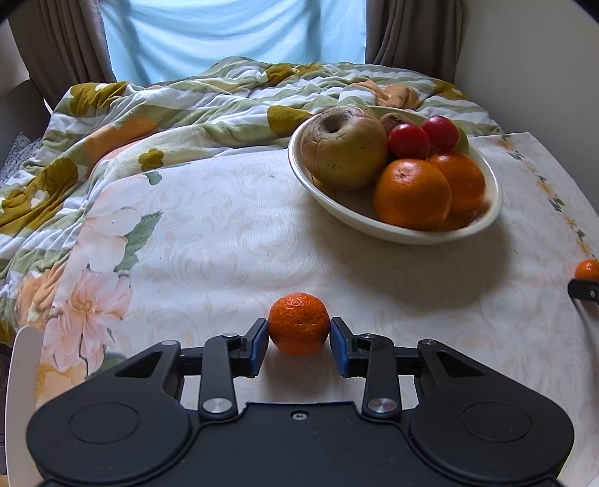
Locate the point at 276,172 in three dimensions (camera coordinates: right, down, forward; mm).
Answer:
(-22, -85, 252)

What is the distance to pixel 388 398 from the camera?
0.064 m

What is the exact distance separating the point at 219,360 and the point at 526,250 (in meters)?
0.260

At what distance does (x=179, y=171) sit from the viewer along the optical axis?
0.265 meters

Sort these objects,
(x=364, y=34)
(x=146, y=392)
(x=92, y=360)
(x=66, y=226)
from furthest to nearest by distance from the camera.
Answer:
(x=364, y=34) > (x=66, y=226) > (x=92, y=360) > (x=146, y=392)

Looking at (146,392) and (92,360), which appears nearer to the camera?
(146,392)

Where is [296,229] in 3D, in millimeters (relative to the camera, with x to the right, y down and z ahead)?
(-3, -25, 211)

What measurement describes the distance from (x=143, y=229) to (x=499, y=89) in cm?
121.4

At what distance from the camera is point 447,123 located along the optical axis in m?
0.185

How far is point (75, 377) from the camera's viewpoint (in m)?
0.143

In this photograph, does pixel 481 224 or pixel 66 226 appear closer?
pixel 481 224

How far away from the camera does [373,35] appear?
932 millimetres

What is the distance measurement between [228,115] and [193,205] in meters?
0.514

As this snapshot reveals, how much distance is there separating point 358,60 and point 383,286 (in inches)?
57.02

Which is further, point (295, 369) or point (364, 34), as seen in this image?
point (364, 34)

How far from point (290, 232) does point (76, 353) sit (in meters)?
0.194

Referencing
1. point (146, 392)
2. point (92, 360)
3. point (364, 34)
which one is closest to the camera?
point (146, 392)

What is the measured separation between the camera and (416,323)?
0.164 m

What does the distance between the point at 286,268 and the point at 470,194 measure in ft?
0.497

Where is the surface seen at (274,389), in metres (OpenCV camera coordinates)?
(-0.014, 0.072, 0.146)

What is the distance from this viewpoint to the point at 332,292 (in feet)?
0.590

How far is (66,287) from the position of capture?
7.22 inches

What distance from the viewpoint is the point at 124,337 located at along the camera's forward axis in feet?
0.535
